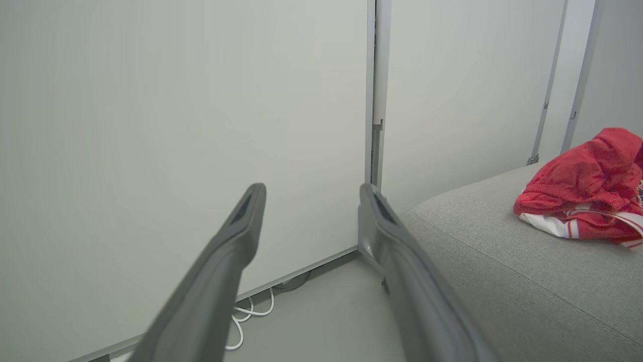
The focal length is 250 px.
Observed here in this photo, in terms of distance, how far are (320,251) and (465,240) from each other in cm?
44.5

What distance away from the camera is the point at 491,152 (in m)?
1.10

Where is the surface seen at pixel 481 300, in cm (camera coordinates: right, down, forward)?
(25.8, 20.7, 38.5)

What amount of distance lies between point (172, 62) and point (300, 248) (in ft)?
1.84

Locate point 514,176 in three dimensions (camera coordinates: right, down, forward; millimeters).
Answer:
(516, 9, 643)

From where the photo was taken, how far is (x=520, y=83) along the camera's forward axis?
41.45 inches

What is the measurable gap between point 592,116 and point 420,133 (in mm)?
951

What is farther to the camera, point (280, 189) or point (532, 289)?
point (280, 189)

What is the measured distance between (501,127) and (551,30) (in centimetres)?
50.9

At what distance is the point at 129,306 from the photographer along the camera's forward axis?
1.764ft

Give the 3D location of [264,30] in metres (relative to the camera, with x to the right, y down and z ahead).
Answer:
(-0.123, -0.306, 0.521)

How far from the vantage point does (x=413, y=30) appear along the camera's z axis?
27.76 inches

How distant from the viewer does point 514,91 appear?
41.24 inches

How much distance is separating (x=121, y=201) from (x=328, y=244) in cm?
54.9

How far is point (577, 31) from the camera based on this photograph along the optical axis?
1023mm

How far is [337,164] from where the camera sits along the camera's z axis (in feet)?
2.34

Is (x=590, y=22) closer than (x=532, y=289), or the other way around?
(x=532, y=289)

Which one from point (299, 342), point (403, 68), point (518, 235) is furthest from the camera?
point (403, 68)

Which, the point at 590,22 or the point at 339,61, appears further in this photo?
the point at 590,22

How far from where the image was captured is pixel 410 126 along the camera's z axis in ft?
2.66

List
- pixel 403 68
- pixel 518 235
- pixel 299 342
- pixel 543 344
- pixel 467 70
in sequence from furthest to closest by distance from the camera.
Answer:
pixel 467 70, pixel 403 68, pixel 299 342, pixel 518 235, pixel 543 344

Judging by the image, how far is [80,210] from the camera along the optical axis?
17.65 inches

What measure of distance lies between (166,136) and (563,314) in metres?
0.70
